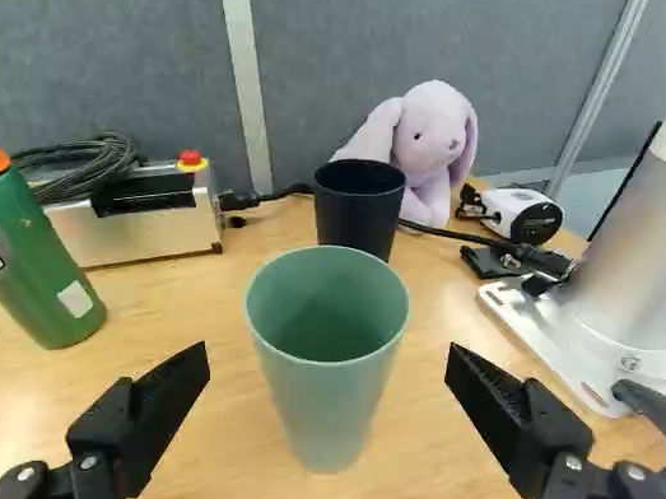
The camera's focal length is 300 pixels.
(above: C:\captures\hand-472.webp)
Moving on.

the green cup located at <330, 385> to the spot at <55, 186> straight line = 413 mm
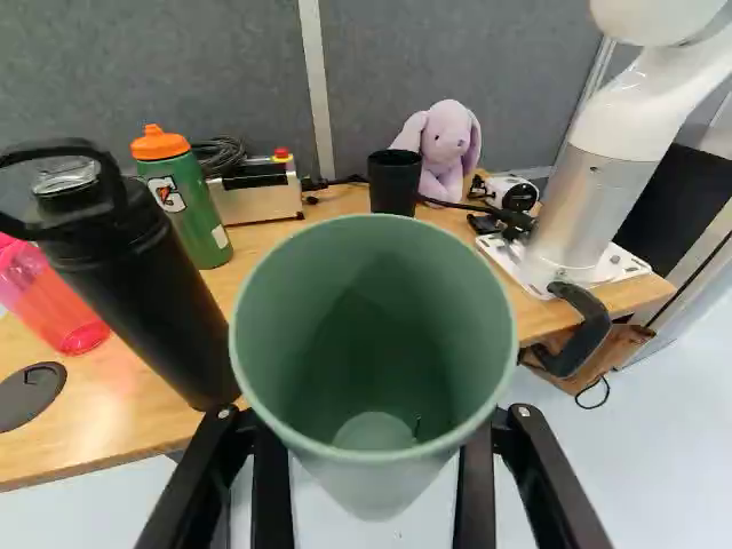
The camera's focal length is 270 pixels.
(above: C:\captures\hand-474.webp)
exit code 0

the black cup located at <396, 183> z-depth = 407 mm
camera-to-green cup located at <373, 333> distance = 154 mm
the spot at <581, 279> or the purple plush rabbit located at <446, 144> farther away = the purple plush rabbit located at <446, 144>
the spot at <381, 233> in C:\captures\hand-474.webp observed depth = 110 mm
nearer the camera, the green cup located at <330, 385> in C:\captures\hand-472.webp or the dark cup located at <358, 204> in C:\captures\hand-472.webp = the green cup
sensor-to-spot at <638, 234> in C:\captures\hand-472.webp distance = 280 mm
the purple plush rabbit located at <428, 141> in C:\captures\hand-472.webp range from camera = 448 mm
